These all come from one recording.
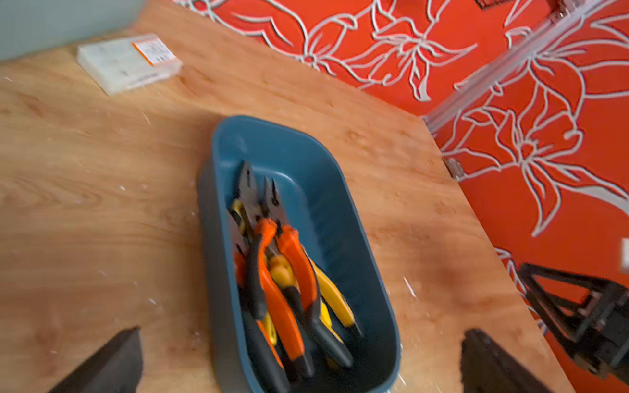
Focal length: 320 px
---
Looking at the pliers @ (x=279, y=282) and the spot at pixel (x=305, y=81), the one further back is the spot at pixel (x=305, y=81).
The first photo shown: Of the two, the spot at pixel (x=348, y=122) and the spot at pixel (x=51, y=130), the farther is the spot at pixel (x=348, y=122).
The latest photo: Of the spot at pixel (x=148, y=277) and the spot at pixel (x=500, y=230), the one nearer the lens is the spot at pixel (x=148, y=277).
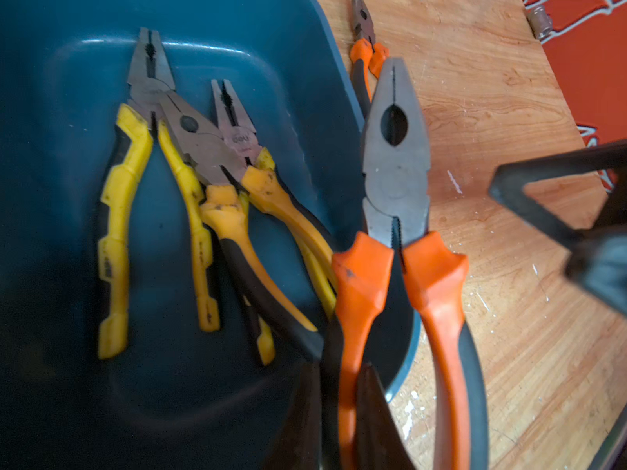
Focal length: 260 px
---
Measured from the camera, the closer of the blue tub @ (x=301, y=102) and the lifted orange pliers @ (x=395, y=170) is the lifted orange pliers.
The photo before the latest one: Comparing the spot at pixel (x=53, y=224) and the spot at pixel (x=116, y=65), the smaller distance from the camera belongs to the spot at pixel (x=53, y=224).
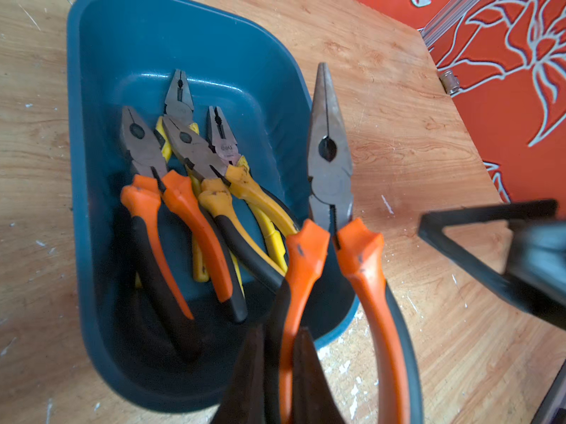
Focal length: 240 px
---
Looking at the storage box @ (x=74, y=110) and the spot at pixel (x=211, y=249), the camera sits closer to the storage box @ (x=74, y=110).
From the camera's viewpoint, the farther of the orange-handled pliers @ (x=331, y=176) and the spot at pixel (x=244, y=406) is the orange-handled pliers @ (x=331, y=176).
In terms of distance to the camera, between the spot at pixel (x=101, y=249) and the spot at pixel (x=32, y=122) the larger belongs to the spot at pixel (x=32, y=122).
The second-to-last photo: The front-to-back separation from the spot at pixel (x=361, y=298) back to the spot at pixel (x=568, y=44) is 397 millimetres.
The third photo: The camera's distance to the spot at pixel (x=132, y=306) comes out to 150 millimetres.
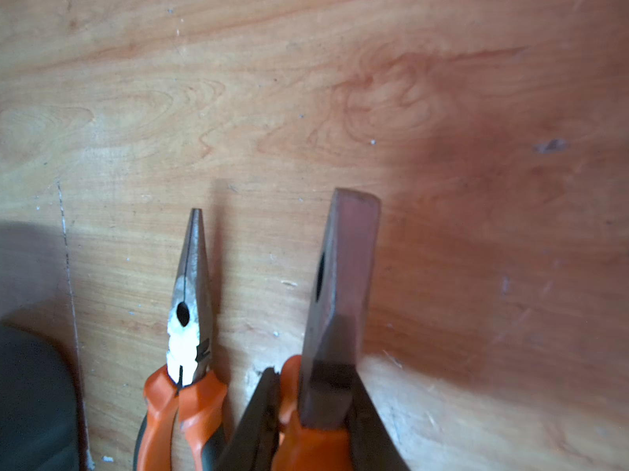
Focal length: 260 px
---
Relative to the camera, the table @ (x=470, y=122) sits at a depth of 90 millimetres.
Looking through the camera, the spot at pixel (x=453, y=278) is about 95 millimetres away.
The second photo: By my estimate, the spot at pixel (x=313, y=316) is 178 millimetres from the camera.
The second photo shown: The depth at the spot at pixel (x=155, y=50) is 166 millimetres.
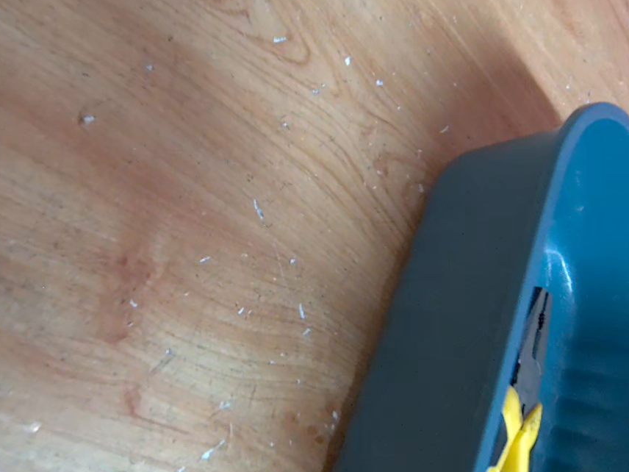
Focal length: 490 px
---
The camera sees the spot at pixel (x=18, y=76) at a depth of 123 millimetres.
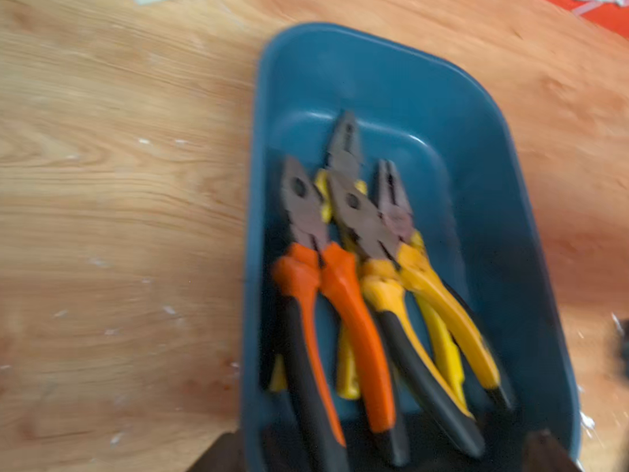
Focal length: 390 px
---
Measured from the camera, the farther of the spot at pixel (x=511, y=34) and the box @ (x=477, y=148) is the spot at pixel (x=511, y=34).
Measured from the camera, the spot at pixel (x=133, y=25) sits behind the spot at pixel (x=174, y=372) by 69 millimetres.
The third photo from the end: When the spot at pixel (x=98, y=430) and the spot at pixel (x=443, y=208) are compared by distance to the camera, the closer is the spot at pixel (x=443, y=208).
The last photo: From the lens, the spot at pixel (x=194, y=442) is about 190 millimetres away.
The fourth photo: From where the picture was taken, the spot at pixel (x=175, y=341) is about 120 millimetres away.
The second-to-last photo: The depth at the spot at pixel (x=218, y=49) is 161 millimetres.
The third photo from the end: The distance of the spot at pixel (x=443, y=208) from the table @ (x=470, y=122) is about 28 millimetres.
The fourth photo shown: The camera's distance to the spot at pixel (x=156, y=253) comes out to 143 millimetres.
